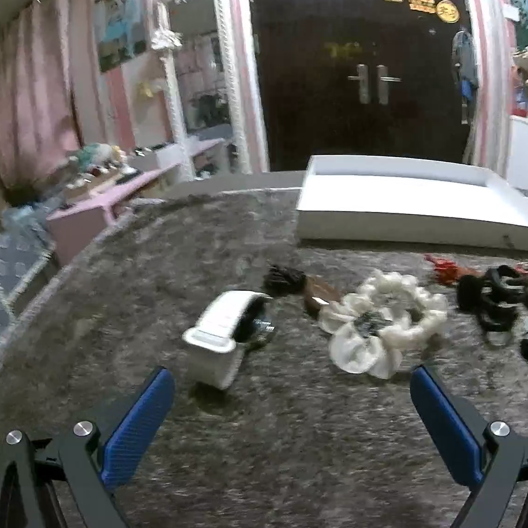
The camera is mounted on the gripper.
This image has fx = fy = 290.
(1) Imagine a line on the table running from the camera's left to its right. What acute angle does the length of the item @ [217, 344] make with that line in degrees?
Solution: about 60 degrees
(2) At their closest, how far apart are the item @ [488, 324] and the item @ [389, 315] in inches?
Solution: about 2 in
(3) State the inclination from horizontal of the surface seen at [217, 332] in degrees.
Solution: about 11 degrees
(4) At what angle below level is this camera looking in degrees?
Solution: about 33 degrees
